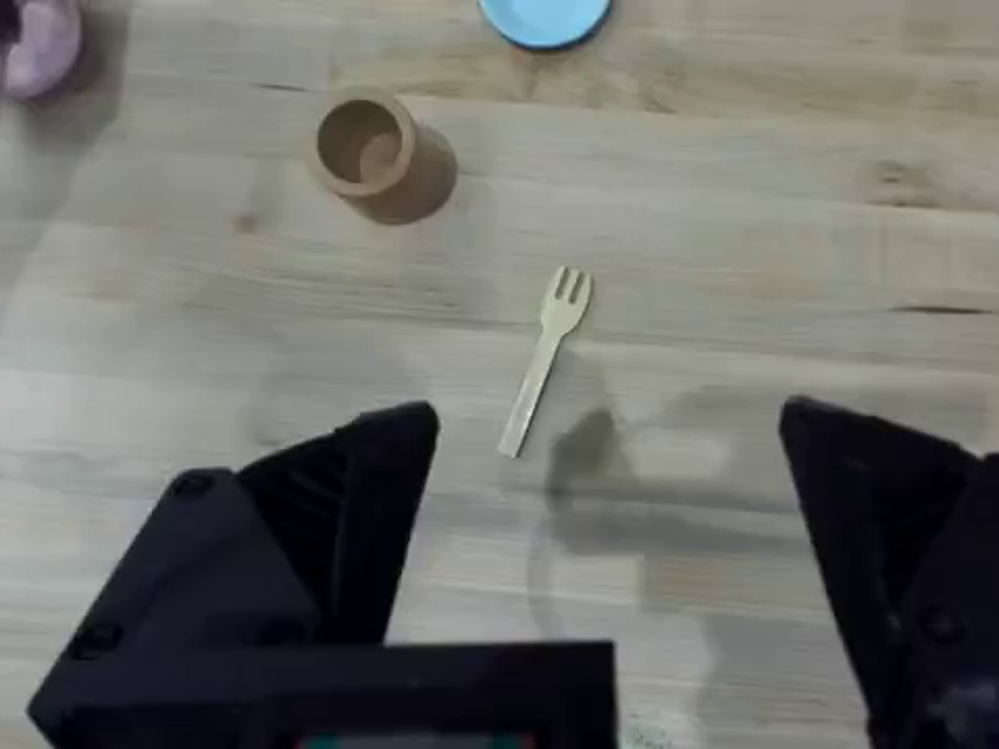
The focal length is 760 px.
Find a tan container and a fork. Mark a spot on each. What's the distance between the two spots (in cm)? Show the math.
Tan container: pixel (381, 159), depth ≈ 42.9 cm
Fork: pixel (567, 298), depth ≈ 43.4 cm
Offset across the image ≈ 13.0 cm
Depth offset = 43.4 − 42.9 = 0.5 cm
Distance = √(offset across the image² + depth offset²) = √(13.0² + 0.5²) = 13.0 cm
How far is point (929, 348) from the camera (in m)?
0.426
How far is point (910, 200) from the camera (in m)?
0.434
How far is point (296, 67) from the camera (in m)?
0.455
